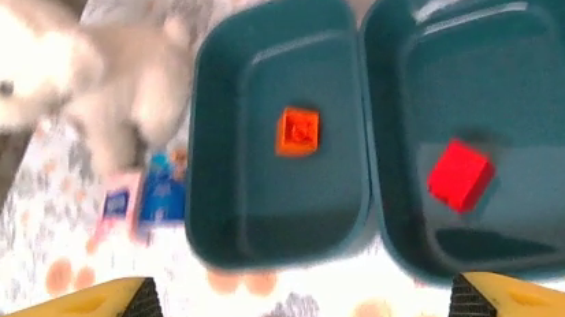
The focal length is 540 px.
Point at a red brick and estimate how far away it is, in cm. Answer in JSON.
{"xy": [460, 175], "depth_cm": 38.8}
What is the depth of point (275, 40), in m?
0.539
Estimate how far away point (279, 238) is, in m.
0.469
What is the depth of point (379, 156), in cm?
39.6
